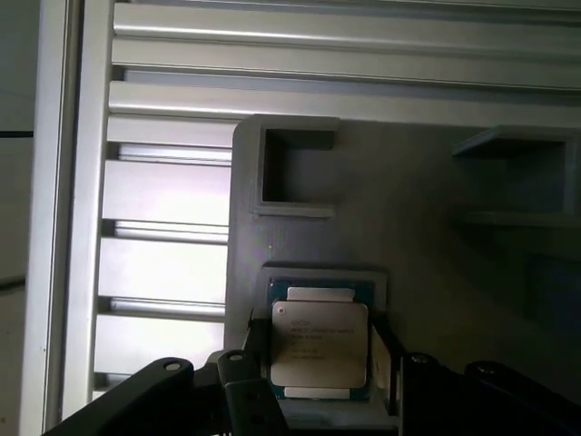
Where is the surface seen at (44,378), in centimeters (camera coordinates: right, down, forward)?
(-12.6, 8.0, 18.2)

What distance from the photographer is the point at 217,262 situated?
182 mm

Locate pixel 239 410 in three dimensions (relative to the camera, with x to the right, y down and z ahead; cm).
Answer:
(-1.2, 4.4, 8.3)

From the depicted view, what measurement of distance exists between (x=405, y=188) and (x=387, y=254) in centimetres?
3.3

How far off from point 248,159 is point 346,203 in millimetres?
52

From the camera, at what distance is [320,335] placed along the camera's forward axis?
156 mm

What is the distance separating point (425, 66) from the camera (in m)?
0.180

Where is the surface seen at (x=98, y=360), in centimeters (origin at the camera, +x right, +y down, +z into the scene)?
(-10.0, 7.1, 18.4)

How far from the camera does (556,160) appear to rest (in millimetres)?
141

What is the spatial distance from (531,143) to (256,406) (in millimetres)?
140

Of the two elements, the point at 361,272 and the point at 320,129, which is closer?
the point at 320,129

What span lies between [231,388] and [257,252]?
8.6 centimetres

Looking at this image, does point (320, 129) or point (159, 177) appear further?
point (159, 177)

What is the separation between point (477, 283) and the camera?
0.174 m

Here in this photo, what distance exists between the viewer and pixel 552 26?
179mm

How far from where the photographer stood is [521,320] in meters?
0.174

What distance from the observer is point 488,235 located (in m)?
0.174

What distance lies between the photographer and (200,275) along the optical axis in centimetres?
18.3

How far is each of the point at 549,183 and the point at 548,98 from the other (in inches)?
2.48

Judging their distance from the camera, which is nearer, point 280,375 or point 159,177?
point 280,375

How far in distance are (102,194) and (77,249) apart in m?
0.031
